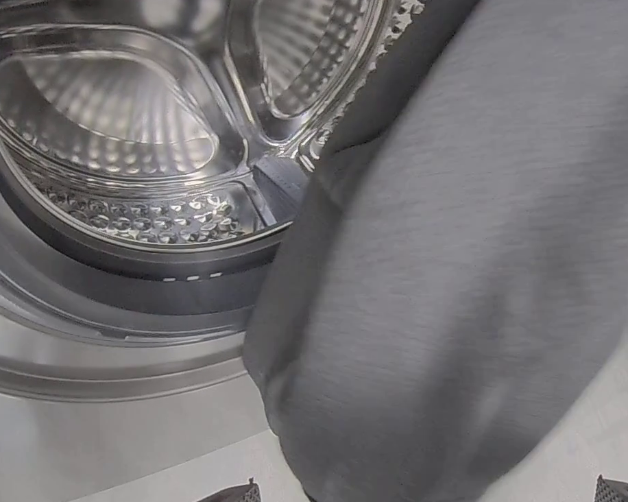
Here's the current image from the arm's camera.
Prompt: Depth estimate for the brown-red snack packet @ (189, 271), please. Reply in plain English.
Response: I can't spot any brown-red snack packet.

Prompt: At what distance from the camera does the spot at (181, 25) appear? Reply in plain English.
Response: The spot at (181, 25) appears at a camera distance of 364 millimeters.

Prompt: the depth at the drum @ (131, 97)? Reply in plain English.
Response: The picture puts the drum @ (131, 97) at a depth of 400 millimeters.

